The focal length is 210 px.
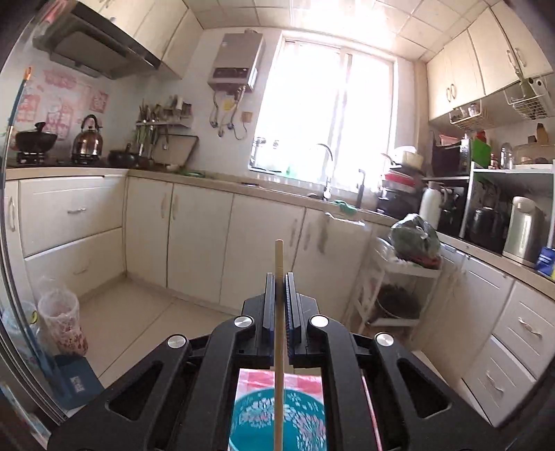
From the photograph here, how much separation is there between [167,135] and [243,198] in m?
1.005

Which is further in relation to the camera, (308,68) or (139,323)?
(308,68)

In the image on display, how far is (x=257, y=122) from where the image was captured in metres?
1.509

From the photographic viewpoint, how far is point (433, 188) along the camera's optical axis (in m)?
1.038

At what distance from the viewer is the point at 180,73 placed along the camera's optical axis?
137.7cm

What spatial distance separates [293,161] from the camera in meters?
1.594

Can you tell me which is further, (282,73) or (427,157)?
(282,73)

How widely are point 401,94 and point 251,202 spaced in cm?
160.9

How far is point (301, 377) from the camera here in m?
0.400

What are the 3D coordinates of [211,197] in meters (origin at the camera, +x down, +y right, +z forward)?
(-0.146, -0.340, 1.085)

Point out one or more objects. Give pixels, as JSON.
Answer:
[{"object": "teal basket", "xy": [254, 426]}]

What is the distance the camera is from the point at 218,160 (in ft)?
5.146

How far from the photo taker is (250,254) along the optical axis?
112.2 centimetres

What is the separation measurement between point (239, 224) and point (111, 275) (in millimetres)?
955

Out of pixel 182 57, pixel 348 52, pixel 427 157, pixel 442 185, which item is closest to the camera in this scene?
pixel 442 185

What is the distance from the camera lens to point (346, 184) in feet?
5.219

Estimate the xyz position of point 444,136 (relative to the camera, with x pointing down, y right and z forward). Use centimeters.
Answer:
(-69.9, 132.2, 117.6)

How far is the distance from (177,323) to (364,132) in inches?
74.74
